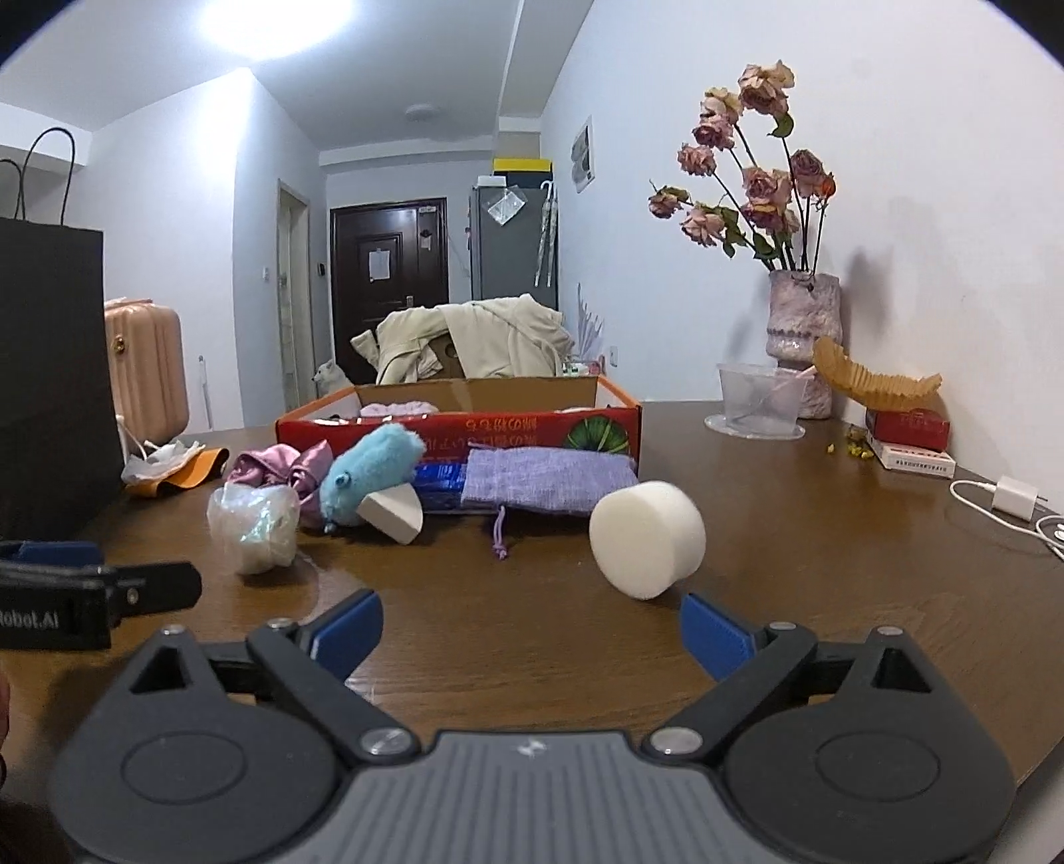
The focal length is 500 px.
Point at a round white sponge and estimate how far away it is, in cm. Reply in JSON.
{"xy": [648, 532], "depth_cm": 24.2}
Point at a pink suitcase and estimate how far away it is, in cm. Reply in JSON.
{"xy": [145, 358], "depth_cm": 53.5}
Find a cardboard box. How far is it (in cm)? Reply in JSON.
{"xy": [574, 421], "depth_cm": 40.3}
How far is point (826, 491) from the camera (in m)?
0.403
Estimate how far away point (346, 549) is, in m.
0.320
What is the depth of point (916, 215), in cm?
46.1
